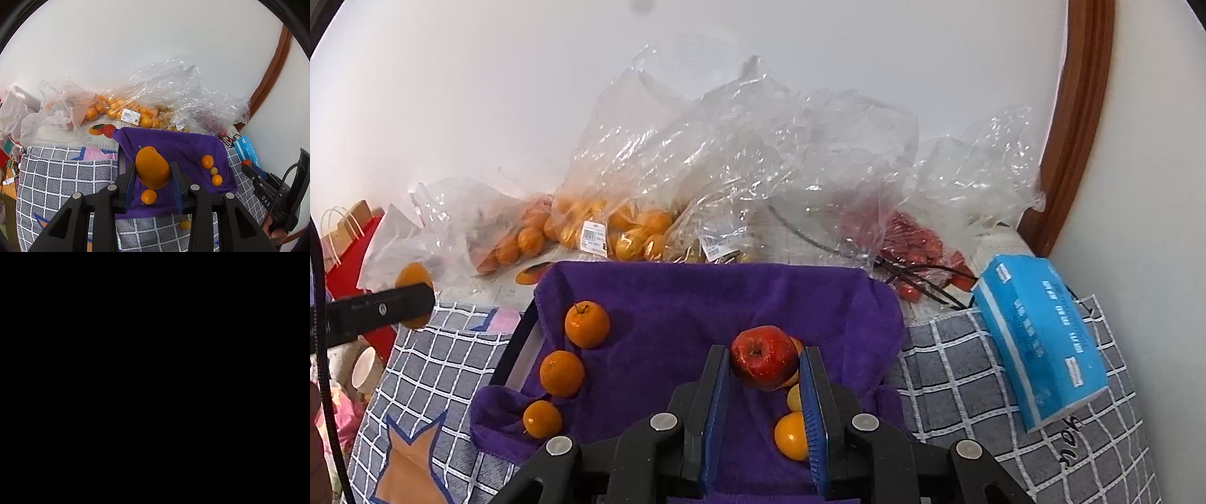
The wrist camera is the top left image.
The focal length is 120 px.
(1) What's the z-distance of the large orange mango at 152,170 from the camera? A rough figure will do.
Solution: 10 cm
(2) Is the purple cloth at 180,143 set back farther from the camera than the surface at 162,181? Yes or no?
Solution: yes
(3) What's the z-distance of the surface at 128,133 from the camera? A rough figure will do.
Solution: 30 cm
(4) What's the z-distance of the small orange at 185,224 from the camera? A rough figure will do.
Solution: 20 cm
